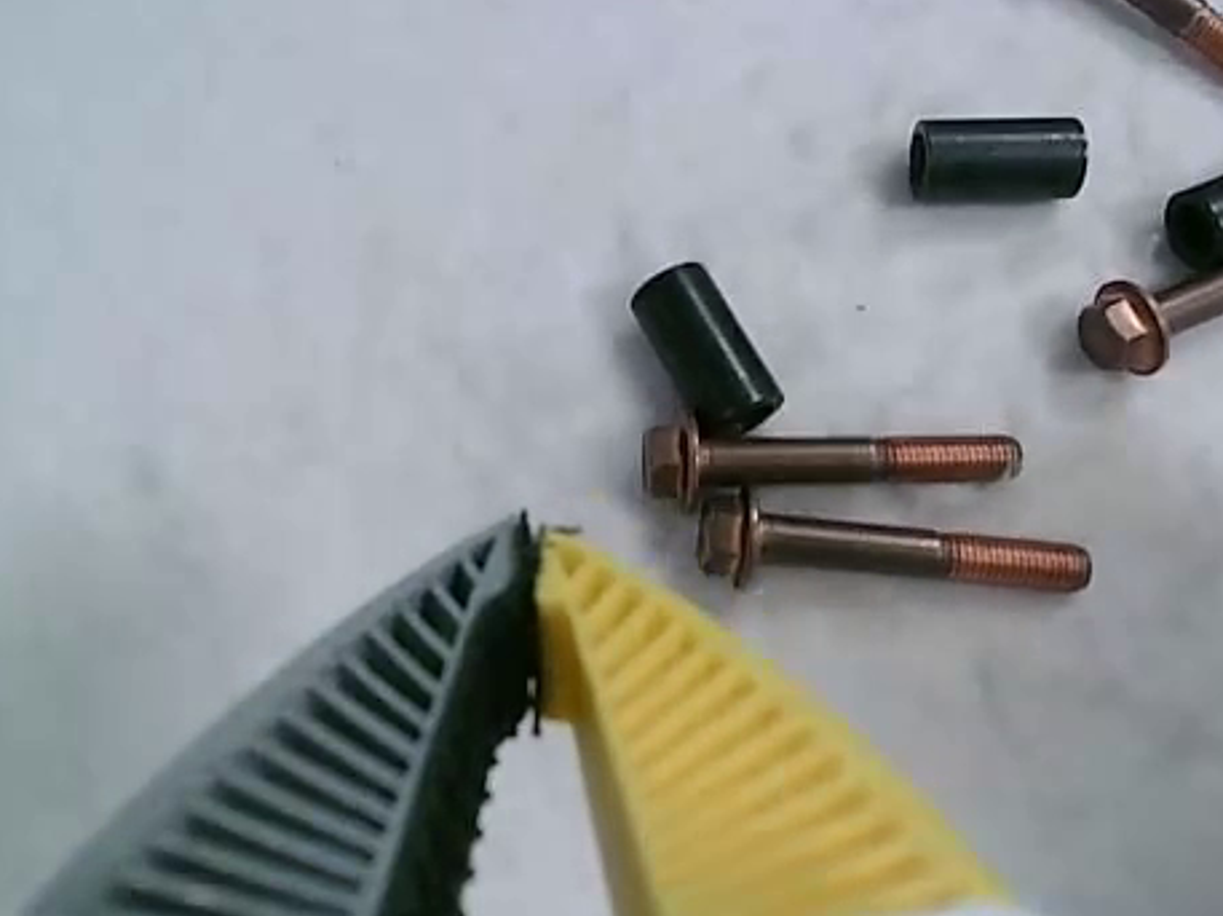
How long is it, the loose sleeve at 705,344? I need it in cm. Digits only.
Answer: 3.6
will need to grip the loose sleeve at 705,344, how wide is it
I need it in cm. Digits only.
Answer: 1.7
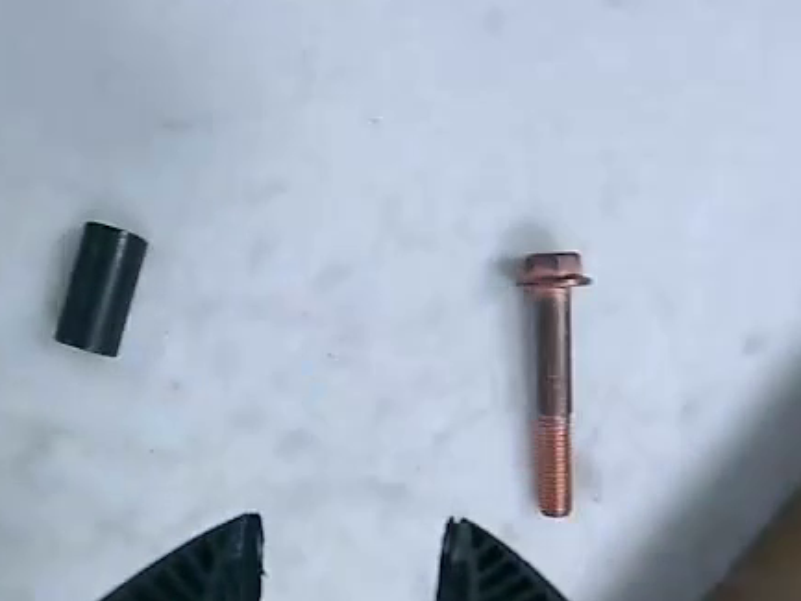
How long is it, the sleeve at 100,289? I need it in cm. Digits only.
Answer: 3.2
will need to grip the sleeve at 100,289, how wide is it
I need it in cm. Digits only.
Answer: 1.6
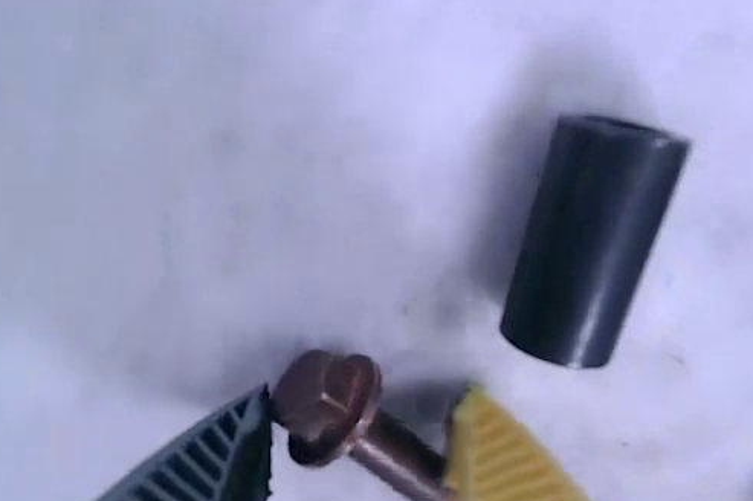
How long is it, the loose black sleeve at 593,240? I need it in cm. Digits only.
Answer: 3.7
will need to grip the loose black sleeve at 593,240, how wide is it
I need it in cm. Digits only.
Answer: 1.8
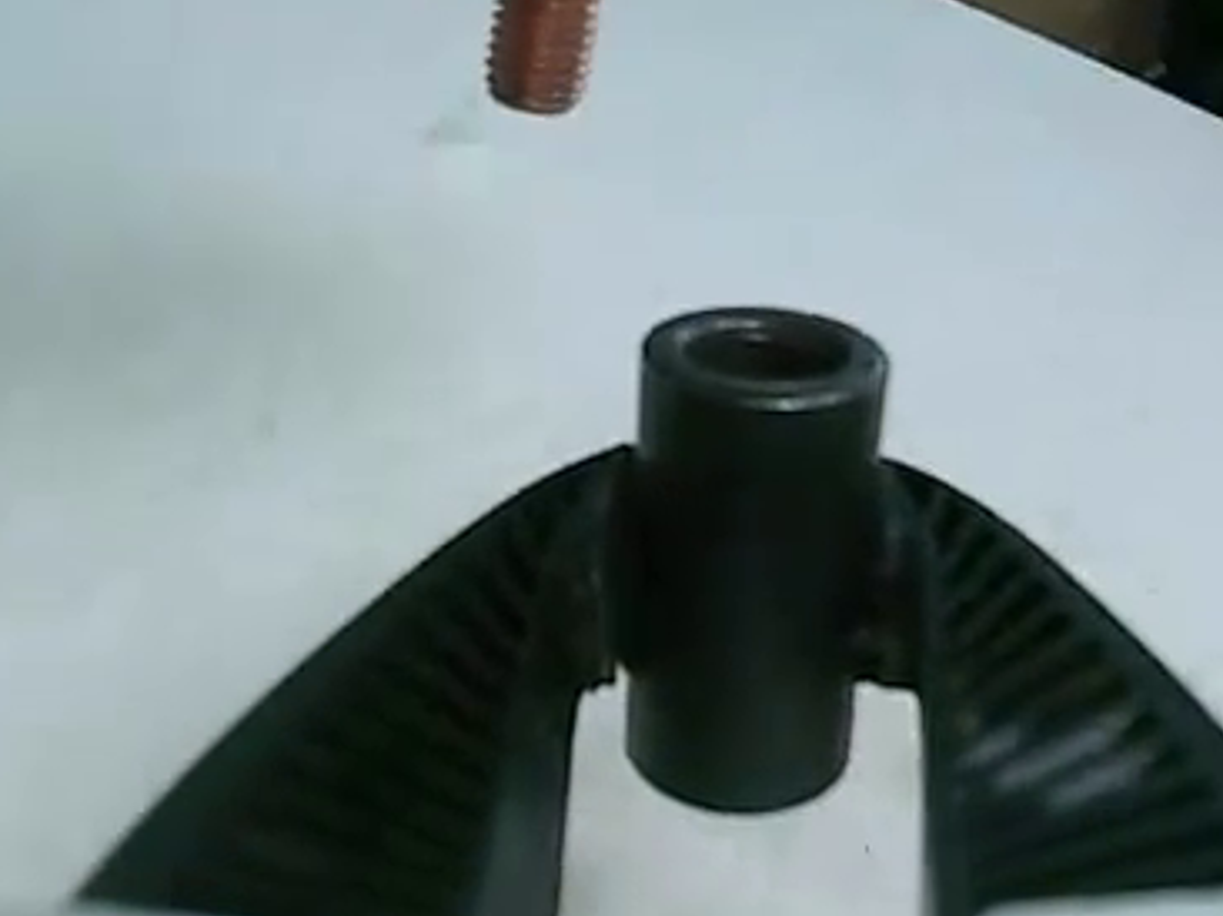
How long is it, the black sleeve at 763,556? I need it in cm. Digits only.
Answer: 4.1
will need to grip the black sleeve at 763,556, how wide is it
I need it in cm. Digits only.
Answer: 2.2
